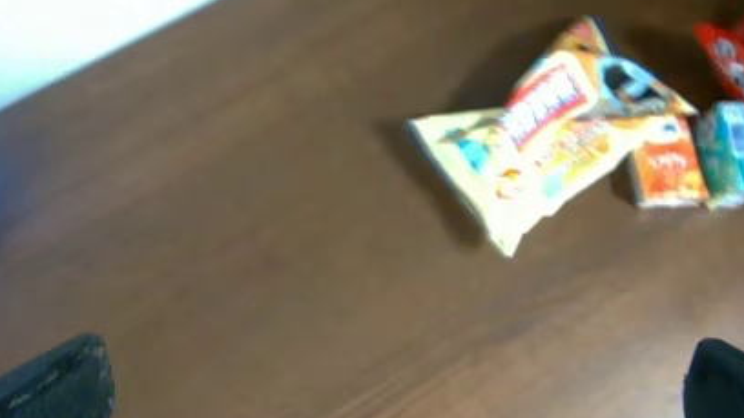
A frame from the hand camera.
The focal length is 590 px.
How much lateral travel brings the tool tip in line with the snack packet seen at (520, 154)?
Approximately 9.8cm right.
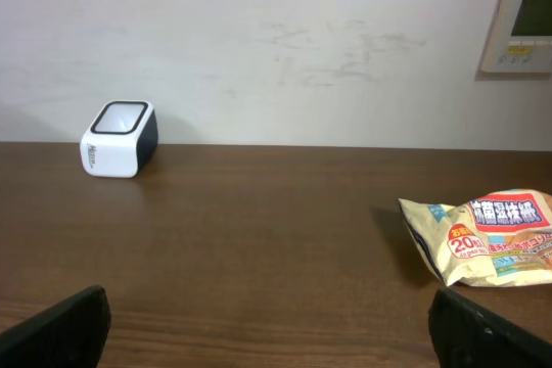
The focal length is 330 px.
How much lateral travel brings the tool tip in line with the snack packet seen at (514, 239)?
Approximately 25.4cm right.
